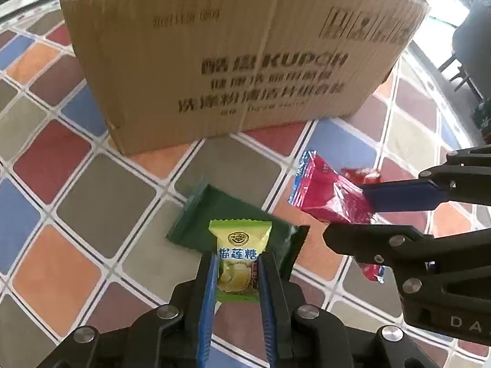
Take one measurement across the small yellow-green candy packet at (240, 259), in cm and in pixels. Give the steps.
True span ~ 3.9 cm
Endpoints: (240, 219), (240, 300)
Span in pixels = 300 - 219 = 81 px
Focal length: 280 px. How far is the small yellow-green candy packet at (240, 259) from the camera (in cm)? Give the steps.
Distance = focal length * true span / span in pixels = 280 * 3.9 / 81 = 13.5 cm
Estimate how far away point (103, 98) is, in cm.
14.4
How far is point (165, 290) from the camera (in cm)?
18.2
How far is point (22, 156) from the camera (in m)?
0.21
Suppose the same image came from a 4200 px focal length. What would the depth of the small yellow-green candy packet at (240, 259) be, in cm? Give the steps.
Distance = focal length * true span / span in pixels = 4200 * 3.9 / 81 = 202.2 cm
